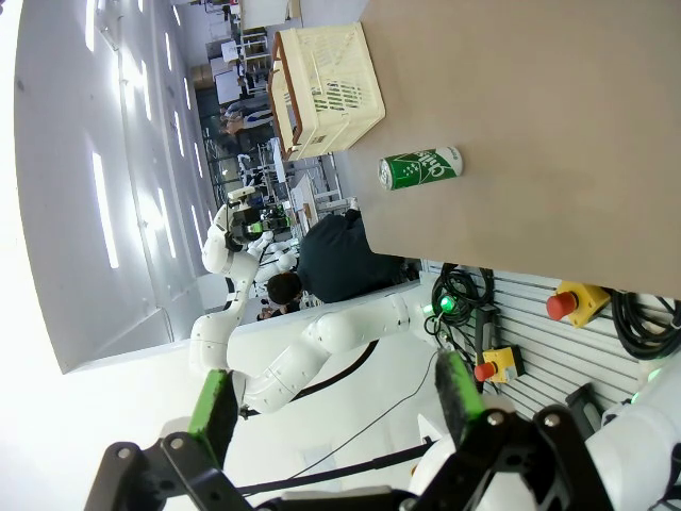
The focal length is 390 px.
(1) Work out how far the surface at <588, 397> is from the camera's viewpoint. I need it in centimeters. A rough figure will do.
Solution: 54 centimeters.
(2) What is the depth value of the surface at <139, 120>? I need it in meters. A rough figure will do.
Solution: 4.25 meters.
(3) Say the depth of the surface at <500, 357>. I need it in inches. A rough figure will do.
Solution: 31 inches.
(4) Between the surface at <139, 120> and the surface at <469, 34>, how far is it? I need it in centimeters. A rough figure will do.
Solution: 494 centimeters.
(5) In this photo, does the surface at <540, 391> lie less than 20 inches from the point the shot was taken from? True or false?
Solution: False.
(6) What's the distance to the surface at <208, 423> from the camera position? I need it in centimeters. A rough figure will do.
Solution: 11 centimeters.
